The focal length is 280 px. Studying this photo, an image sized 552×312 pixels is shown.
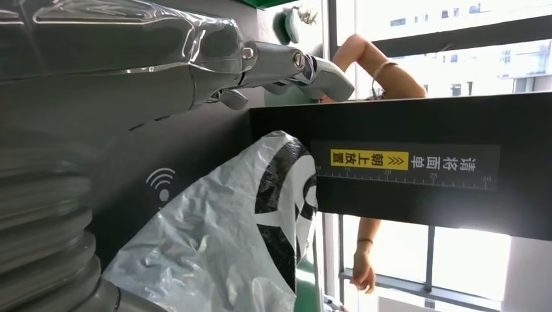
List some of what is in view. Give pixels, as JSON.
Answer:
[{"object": "package", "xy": [221, 227]}]

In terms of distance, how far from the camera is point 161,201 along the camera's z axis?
24.9 centimetres

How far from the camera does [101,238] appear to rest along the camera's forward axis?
201 millimetres

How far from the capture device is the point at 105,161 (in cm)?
20.1

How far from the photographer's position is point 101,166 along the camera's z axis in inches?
7.80
